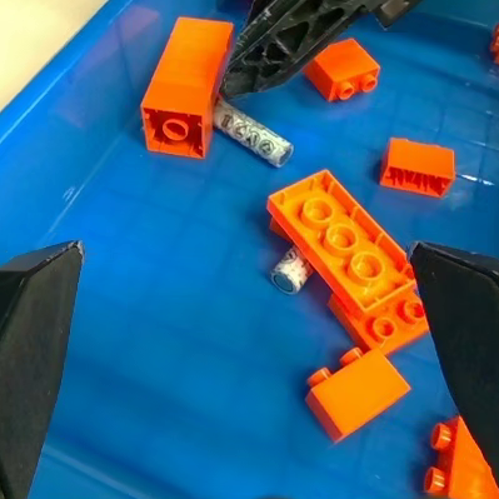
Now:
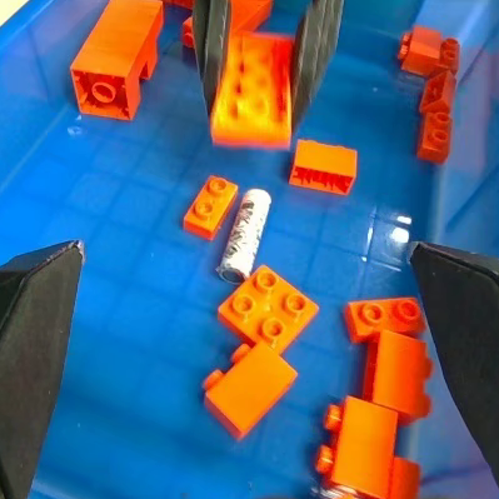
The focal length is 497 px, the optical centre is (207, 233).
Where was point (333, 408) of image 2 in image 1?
[443, 426]
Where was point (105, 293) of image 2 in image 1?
[193, 295]
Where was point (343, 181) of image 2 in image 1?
[439, 183]
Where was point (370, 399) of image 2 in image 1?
hidden
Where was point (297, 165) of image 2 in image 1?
[390, 165]
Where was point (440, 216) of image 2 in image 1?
out of view
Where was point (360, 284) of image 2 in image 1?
hidden
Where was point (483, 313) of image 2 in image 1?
on the gripper
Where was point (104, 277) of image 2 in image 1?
[191, 278]
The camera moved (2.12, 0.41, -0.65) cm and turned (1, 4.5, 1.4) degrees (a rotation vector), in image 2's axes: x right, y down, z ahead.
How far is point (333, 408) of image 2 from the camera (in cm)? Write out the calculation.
Same point in image 1: (443, 426)
Lens distortion: small
Corrected for the turn = (443, 426) rotated by (-1, -4.5, -1.4) degrees = (403, 424)
Disparity in x = 403 - 333 = 70 px
Pixels from centre = 403 - 207 = 196 px
Depth = (focal length * move right - pixels from centre * move ahead) / disparity = (497 * 2.12 - 196 * (-0.65)) / 70 = (1053.64 - (-127.4)) / 70 = 1181.04 / 70 = 16.9 cm
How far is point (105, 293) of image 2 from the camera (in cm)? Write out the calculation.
Same point in image 1: (193, 295)
Lens distortion: small
Corrected for the turn = (193, 295) rotated by (-1, -4.5, -1.4) degrees = (155, 305)
Disparity in x = 155 - 105 = 50 px
Pixels from centre = 155 - 207 = -52 px
Depth = (focal length * move right - pixels from centre * move ahead) / disparity = (497 * 2.12 - (-52) * (-0.65)) / 50 = (1053.64 - 33.8) / 50 = 1019.84 / 50 = 20.4 cm
